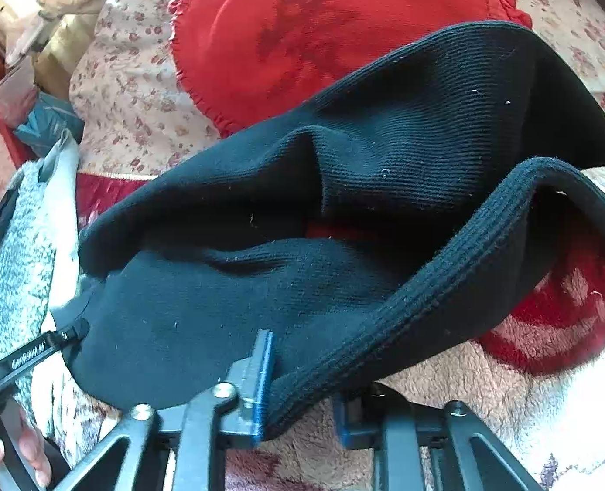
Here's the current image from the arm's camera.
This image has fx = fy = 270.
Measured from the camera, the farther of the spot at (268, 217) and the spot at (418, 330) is the spot at (268, 217).
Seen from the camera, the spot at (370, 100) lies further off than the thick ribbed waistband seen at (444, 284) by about 2.6 inches.
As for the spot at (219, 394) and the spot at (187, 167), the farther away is the spot at (187, 167).
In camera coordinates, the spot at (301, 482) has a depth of 3.3 inches.
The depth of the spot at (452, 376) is 3.7 inches.
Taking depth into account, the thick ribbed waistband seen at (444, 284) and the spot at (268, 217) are 4.8 inches apart.
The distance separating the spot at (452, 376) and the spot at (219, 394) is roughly 3.8 inches.
